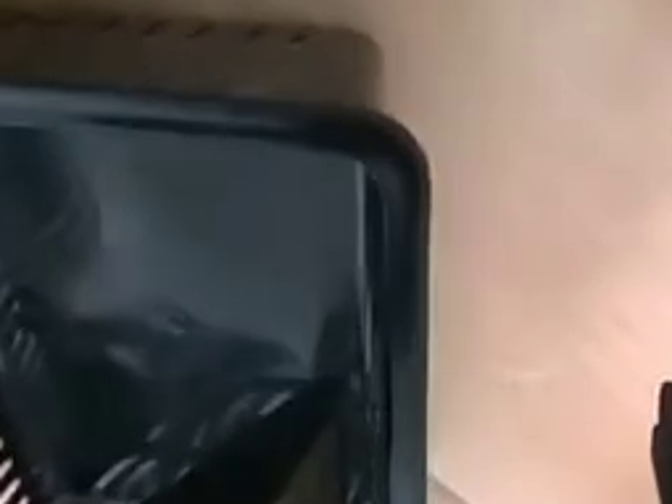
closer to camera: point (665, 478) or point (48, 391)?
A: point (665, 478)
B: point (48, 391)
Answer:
A
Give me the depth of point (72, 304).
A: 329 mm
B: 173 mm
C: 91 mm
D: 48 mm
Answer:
B
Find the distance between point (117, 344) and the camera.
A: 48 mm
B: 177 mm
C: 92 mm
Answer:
B
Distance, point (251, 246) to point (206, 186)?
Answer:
14 mm.
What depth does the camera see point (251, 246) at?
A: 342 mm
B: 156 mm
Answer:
B
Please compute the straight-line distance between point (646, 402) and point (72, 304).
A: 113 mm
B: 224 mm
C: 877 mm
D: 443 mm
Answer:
A
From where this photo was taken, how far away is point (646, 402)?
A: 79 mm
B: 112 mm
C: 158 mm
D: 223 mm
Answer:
C
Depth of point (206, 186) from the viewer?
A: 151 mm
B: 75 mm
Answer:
A
